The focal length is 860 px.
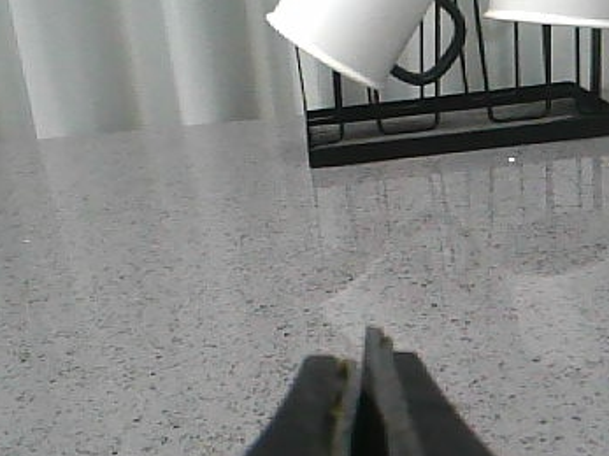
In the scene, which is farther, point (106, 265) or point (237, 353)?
point (106, 265)

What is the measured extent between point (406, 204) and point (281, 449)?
435 mm

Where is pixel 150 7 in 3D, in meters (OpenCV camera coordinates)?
(-0.135, -0.193, 0.768)

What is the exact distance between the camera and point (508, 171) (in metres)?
0.56

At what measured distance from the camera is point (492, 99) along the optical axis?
711mm

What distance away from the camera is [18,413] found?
34.2 cm

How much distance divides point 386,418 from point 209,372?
265mm

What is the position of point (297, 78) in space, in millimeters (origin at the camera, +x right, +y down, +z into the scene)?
(-6, -136, 781)

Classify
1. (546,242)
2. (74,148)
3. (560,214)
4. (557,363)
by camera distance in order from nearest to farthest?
(557,363), (546,242), (560,214), (74,148)

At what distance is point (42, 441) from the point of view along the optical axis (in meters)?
0.32

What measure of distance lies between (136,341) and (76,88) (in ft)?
1.49

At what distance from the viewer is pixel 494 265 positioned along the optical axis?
417 millimetres

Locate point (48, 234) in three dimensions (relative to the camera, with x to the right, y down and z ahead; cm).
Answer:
(-15.5, 0.4, 53.9)

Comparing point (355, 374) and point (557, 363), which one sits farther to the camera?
point (557, 363)

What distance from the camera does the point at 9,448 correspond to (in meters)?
0.32

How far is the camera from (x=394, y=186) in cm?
55.1

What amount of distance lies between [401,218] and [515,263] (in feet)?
0.31

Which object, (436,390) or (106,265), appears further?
(106,265)

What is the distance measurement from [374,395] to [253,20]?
0.71 metres

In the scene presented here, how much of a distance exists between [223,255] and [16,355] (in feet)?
0.41

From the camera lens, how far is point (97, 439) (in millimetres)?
316

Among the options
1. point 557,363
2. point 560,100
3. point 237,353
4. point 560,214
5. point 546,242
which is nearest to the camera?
point 557,363

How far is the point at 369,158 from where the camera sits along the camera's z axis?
608 mm
